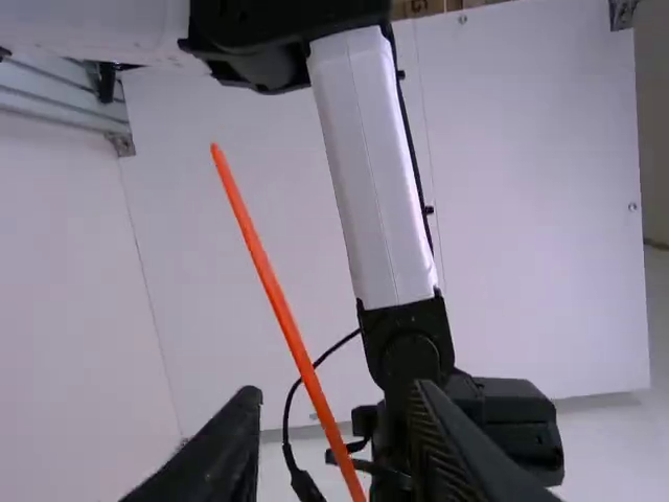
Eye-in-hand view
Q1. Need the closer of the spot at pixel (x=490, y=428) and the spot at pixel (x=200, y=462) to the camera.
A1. Looks like the spot at pixel (x=200, y=462).

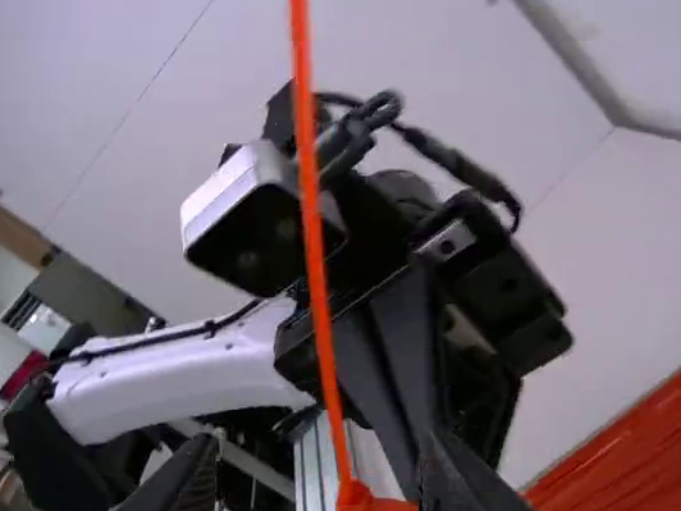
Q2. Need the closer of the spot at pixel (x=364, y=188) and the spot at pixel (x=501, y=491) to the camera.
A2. Looks like the spot at pixel (x=501, y=491).

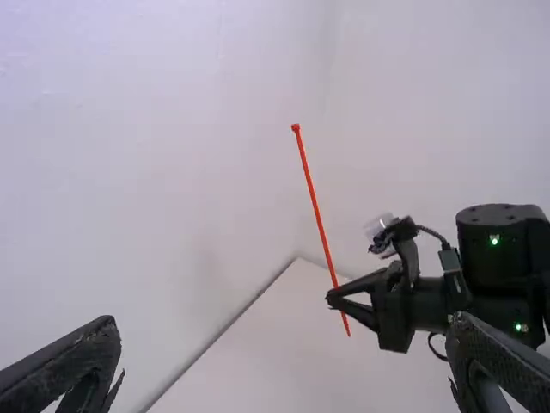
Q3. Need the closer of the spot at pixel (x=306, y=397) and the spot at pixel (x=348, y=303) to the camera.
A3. Looks like the spot at pixel (x=348, y=303).

